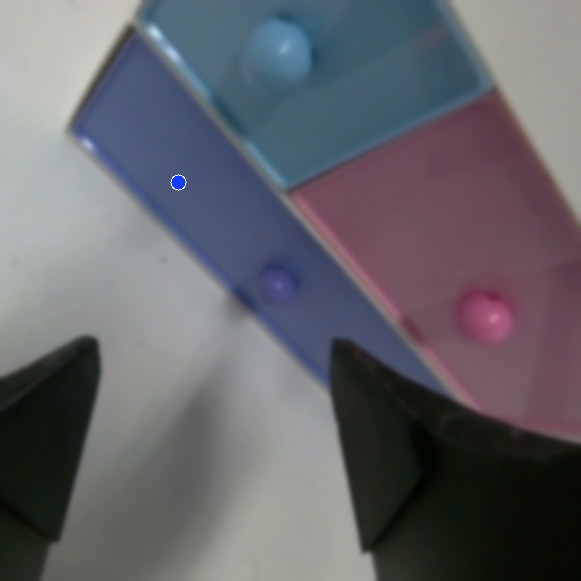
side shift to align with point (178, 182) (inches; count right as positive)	-0.7
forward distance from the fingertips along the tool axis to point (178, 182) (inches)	3.3
